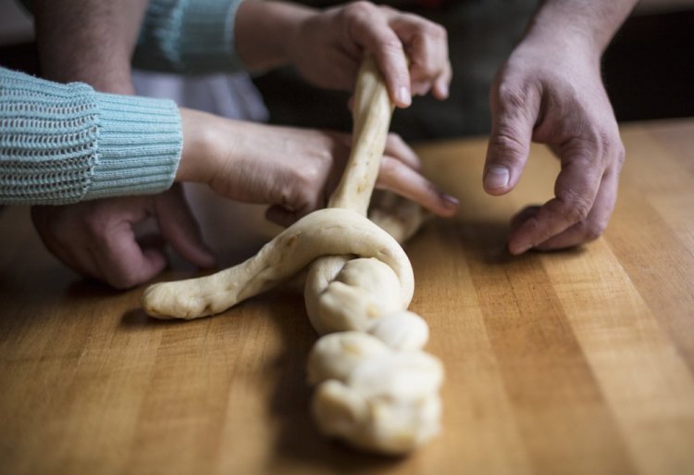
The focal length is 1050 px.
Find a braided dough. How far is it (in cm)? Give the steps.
Pixel: (345, 299)
Edge pixels: (365, 60), (373, 449)
Size in pixels = √((373 - 365)² + (449 - 60)²) = 389 px
True size ≈ 25.0 cm
Depth = focal length × true size / size in pixels = 1050 × 25.0 / 389 = 67.5 cm
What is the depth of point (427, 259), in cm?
79.7
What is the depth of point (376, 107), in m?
0.802
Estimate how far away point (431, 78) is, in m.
0.864
